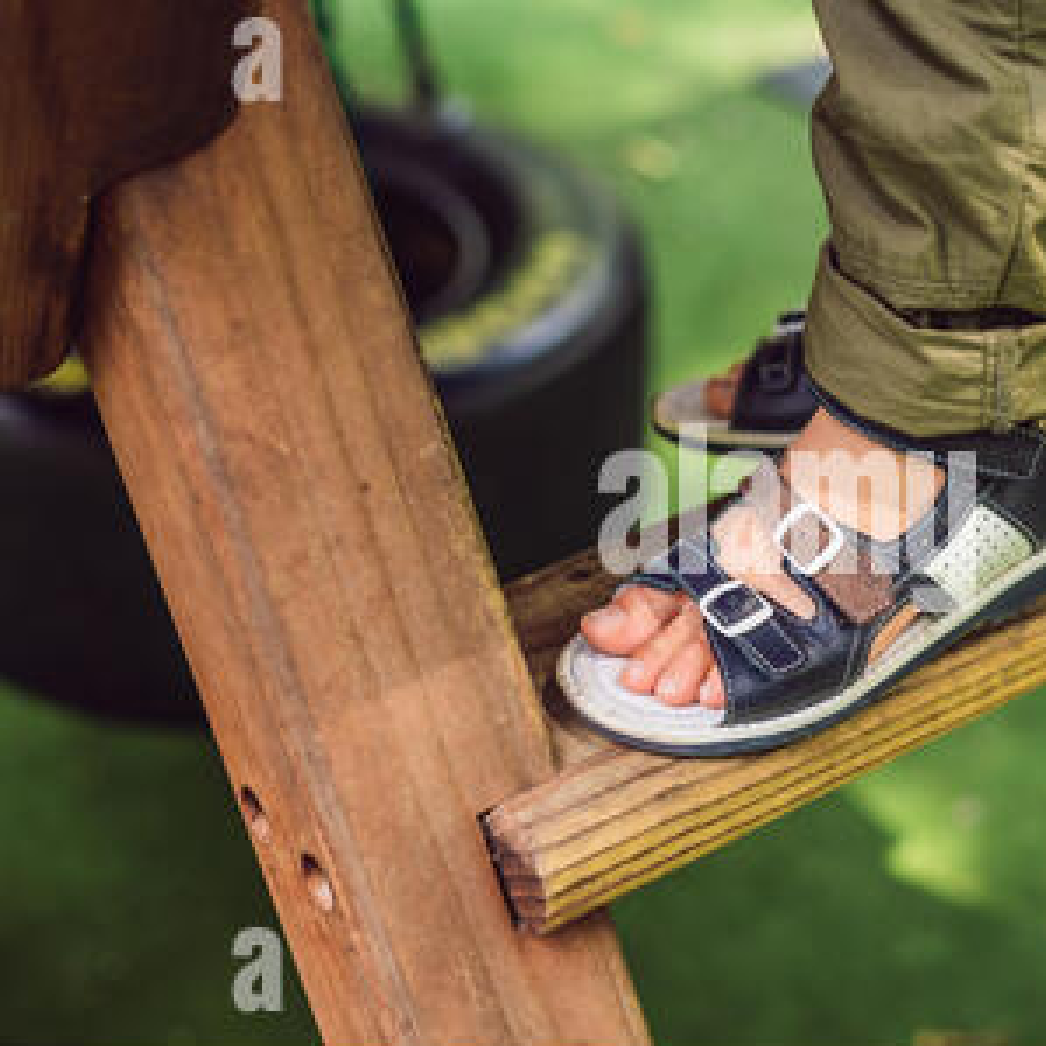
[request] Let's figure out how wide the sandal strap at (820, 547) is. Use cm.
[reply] About 2 centimeters
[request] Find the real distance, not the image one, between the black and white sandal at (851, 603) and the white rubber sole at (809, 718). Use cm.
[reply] About 4 centimeters
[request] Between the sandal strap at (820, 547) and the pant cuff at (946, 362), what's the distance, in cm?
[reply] About 7 centimeters
